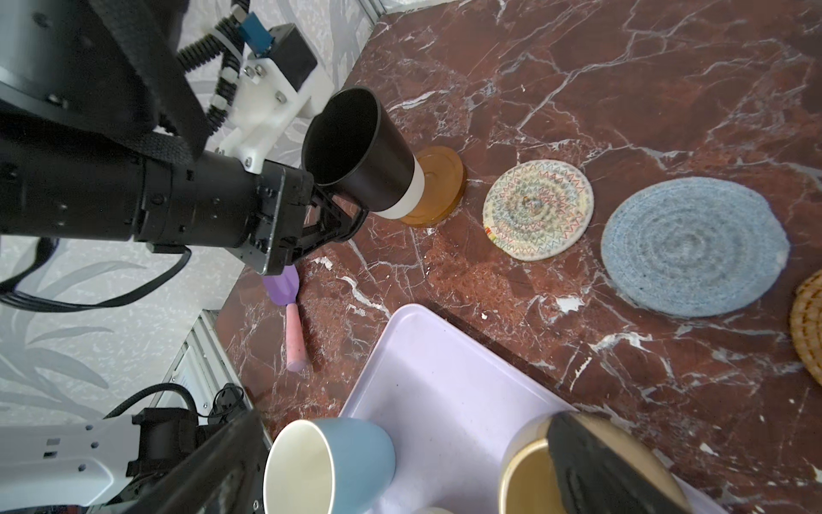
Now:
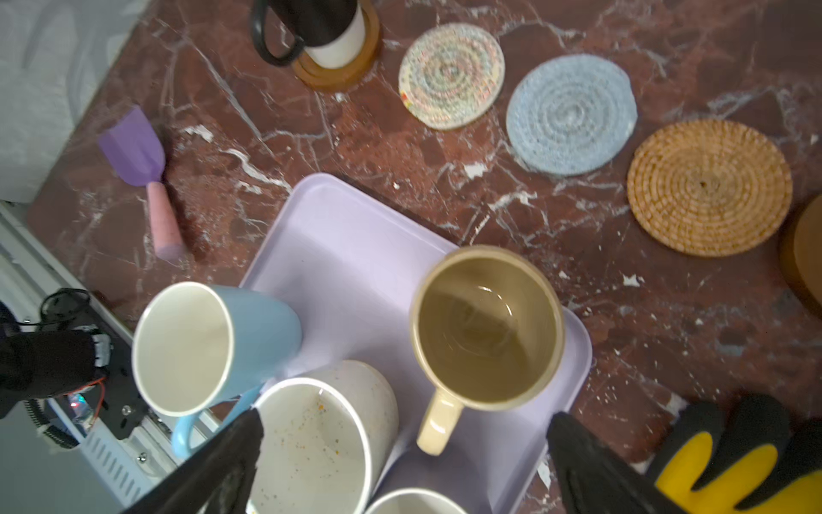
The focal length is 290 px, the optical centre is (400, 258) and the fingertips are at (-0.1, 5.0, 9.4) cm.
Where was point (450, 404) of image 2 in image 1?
out of view
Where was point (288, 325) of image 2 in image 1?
[383, 452]
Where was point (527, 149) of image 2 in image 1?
[631, 284]
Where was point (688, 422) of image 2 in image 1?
out of view
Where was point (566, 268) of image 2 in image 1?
[710, 440]
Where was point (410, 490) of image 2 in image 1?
out of view
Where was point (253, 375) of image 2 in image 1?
[353, 510]
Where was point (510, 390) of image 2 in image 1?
out of view
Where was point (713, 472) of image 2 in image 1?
out of view
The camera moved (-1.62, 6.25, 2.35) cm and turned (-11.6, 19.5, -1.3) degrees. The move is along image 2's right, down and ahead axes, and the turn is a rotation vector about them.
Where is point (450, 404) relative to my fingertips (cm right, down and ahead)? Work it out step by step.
Same point in image 1: out of view, so can't triangulate
Depth by eye ≈ 18.0 cm
Right of the camera ≈ 3.2 cm
Down from the camera ≈ 8.5 cm
Offset = (right, down, depth) - fingertips = (3.2, 8.5, 18.0) - (-0.1, 5.0, 9.4) = (3.3, 3.5, 8.6) cm
If I closed now, would that point be between the fingertips? no
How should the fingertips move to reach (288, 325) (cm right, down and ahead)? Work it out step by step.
Same point in image 1: (383, 452)
Lens distortion: small, but non-square pixels can throw off triangulation
Depth by eye ≈ 26.5 cm
Right of the camera ≈ -10.2 cm
Down from the camera ≈ 5.7 cm
Offset = (right, down, depth) - fingertips = (-10.2, 5.7, 26.5) - (-0.1, 5.0, 9.4) = (-10.1, 0.7, 17.1) cm
If I closed now, would that point be between the fingertips? no
